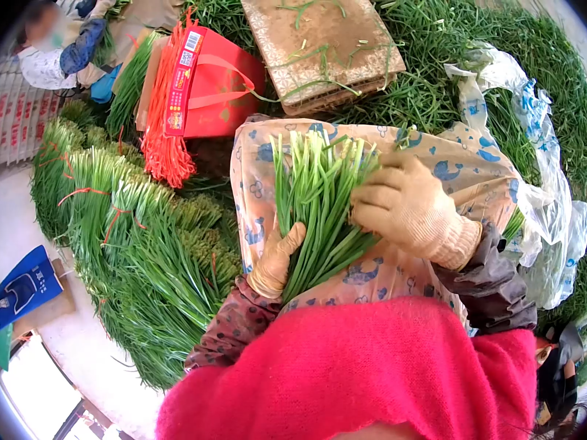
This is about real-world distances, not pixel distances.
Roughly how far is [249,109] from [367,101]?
39.1 centimetres

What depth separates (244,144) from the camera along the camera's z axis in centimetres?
34.9

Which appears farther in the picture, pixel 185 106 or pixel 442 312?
pixel 185 106

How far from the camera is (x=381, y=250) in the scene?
28.6 cm

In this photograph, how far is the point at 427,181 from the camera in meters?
0.196

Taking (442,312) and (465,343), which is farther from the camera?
(442,312)

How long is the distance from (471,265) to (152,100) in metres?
0.678

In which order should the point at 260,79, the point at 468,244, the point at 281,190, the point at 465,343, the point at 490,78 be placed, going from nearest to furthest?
the point at 465,343
the point at 468,244
the point at 281,190
the point at 490,78
the point at 260,79

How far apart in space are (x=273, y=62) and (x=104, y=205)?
0.616m

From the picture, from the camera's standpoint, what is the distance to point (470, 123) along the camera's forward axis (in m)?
0.431

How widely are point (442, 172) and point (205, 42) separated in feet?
1.923

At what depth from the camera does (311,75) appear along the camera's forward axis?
1.497ft

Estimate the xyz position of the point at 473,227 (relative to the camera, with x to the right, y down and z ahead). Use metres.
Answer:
(0.202, 0.008, 0.194)

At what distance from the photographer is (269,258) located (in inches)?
12.15

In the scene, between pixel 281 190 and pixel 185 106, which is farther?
pixel 185 106

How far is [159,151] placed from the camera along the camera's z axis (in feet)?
1.461

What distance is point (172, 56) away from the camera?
37.4 centimetres

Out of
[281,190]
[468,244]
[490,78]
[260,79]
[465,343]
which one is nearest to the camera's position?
[465,343]

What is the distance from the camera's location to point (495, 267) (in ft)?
0.594

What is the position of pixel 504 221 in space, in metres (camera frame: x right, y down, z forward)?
(0.397, 0.001, 0.282)

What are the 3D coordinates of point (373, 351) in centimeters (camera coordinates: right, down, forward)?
(7.6, 12.6, 17.9)

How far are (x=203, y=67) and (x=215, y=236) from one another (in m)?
0.452

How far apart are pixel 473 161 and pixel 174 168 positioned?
0.642 meters
